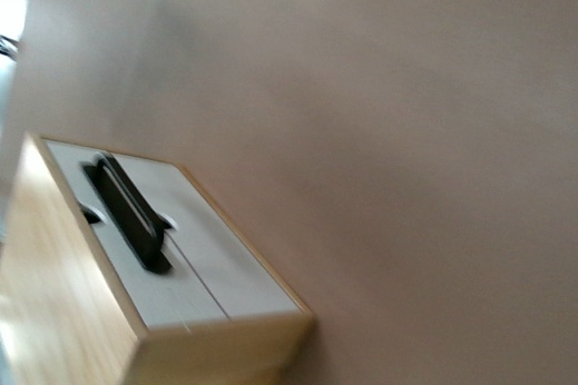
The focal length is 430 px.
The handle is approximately 39mm in width.
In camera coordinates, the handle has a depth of 401mm.
